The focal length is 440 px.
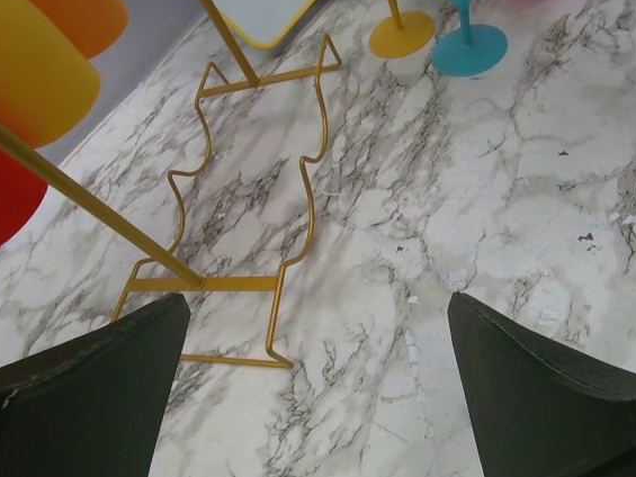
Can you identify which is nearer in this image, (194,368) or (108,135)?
(194,368)

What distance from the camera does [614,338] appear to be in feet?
0.892

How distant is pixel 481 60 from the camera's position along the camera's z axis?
0.430 m

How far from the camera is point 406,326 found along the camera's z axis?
1.075 ft

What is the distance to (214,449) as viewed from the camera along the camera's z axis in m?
0.337

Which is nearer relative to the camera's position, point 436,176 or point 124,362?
point 124,362

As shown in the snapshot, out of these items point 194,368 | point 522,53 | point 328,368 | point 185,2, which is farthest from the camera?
point 185,2

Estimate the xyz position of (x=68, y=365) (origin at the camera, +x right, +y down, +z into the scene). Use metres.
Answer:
(-0.049, 0.025, 0.087)

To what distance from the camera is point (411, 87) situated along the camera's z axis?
450 mm

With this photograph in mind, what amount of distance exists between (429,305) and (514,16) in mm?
325

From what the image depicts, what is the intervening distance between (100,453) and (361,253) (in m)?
0.293

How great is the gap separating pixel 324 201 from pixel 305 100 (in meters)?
0.148

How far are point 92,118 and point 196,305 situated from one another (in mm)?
392

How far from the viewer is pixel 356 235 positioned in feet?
1.264

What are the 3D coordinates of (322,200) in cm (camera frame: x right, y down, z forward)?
(0.5, -3.5, 41.9)

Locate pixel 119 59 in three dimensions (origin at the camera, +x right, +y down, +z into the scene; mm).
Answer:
(-283, -256, 644)

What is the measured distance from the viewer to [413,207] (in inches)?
14.86

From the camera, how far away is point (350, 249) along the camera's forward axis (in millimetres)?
381

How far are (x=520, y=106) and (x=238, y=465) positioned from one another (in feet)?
1.247

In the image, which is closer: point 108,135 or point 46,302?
point 46,302

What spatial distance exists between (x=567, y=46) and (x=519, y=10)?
0.253 ft

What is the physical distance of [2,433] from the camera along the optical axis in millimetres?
69

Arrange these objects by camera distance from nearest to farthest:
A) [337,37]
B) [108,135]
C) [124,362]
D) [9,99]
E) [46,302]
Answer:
[124,362] < [9,99] < [46,302] < [337,37] < [108,135]
